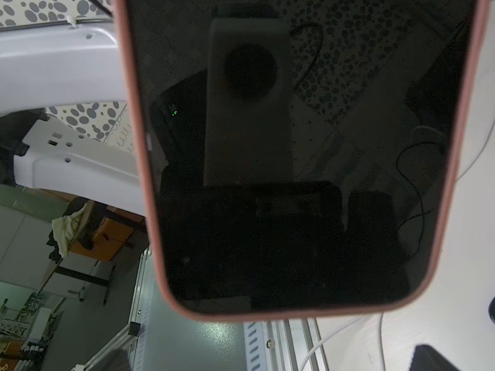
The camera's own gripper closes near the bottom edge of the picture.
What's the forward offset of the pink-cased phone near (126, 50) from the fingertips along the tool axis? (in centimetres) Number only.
0.6

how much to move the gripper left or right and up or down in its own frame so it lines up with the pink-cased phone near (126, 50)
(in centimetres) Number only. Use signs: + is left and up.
[3.0, 8.5]

